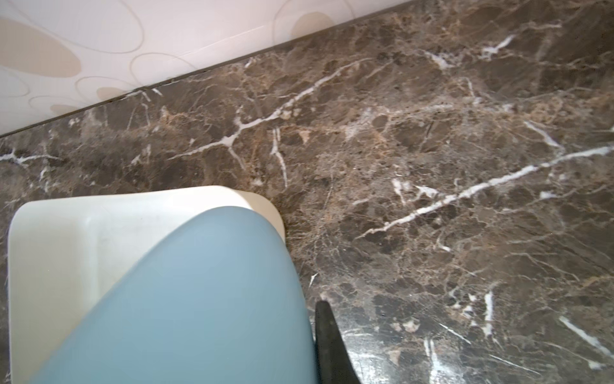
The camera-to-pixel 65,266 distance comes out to 33cm.
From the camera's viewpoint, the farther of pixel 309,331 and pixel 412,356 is pixel 412,356.
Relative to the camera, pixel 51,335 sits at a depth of 31cm.
